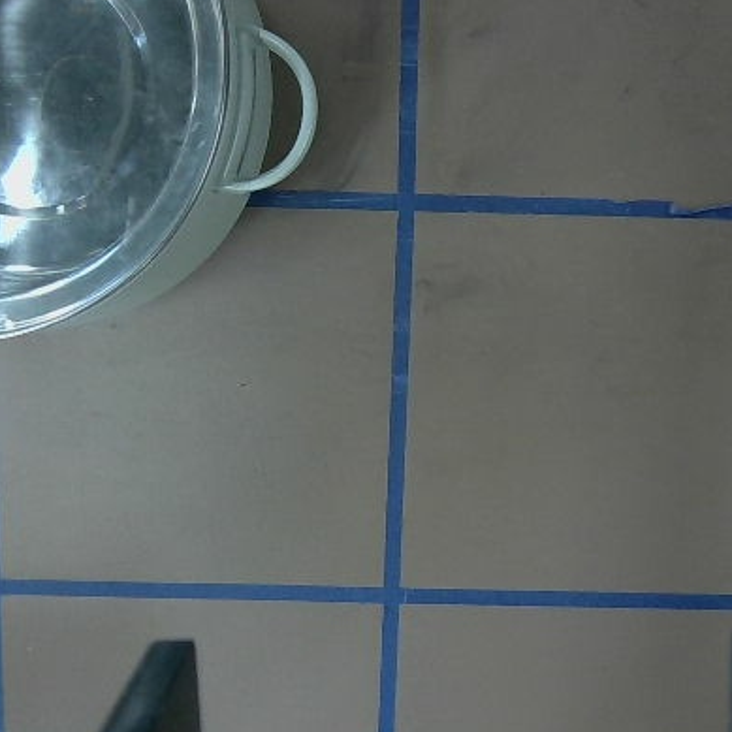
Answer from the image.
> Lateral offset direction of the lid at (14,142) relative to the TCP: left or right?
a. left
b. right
a.
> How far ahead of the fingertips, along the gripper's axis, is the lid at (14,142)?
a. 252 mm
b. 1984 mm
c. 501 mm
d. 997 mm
a.
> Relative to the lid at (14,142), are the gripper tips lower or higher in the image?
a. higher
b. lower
b.
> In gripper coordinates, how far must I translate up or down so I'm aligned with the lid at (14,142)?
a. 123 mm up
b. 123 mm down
a.
